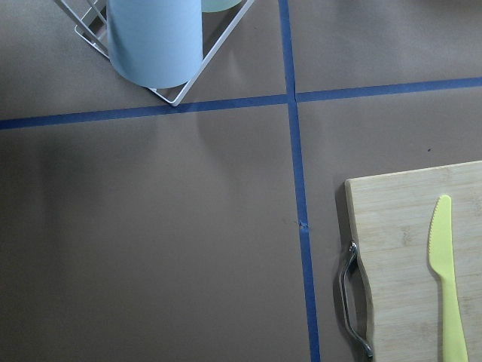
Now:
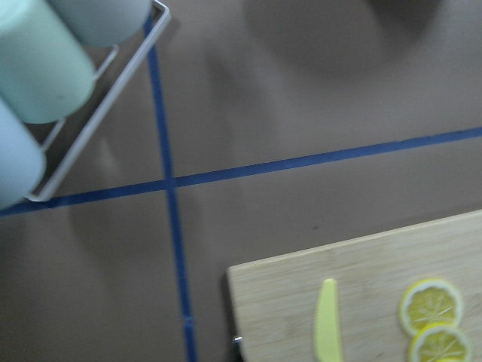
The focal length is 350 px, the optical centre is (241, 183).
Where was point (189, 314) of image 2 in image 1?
[306, 221]
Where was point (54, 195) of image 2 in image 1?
[182, 101]
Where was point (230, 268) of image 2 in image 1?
[349, 179]
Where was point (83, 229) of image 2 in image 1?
[209, 135]
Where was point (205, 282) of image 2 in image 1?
[322, 192]
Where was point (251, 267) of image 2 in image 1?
[370, 178]
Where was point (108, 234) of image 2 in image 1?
[232, 141]
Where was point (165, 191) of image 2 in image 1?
[287, 105]
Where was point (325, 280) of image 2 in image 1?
[441, 196]
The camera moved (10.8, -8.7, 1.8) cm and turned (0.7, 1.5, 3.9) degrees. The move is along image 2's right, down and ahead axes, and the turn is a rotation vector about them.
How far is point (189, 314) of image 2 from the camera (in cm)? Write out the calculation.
In image 1: (306, 221)
Lens distortion: small
Without the rotation = (306, 221) rotated by (-0.7, -1.5, -3.9) degrees = (299, 221)
Disparity in x = 299 - 189 = 110 px
Pixels from centre = 299 - 241 = 58 px
Depth = (focal length * move right - pixels from centre * move ahead) / disparity = (350 * 10.8 - 58 * 1.8) / 110 = (3780 - 104.4) / 110 = 3675.6 / 110 = 33.4 cm
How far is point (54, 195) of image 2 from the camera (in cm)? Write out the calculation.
In image 1: (182, 101)
Lens distortion: small
Without the rotation = (182, 101) rotated by (-0.7, -1.5, -3.9) degrees = (167, 110)
Disparity in x = 167 - 54 = 113 px
Pixels from centre = 167 - 241 = -74 px
Depth = (focal length * move right - pixels from centre * move ahead) / disparity = (350 * 10.8 - (-74) * 1.8) / 113 = (3780 - (-133.2)) / 113 = 3913.2 / 113 = 34.6 cm
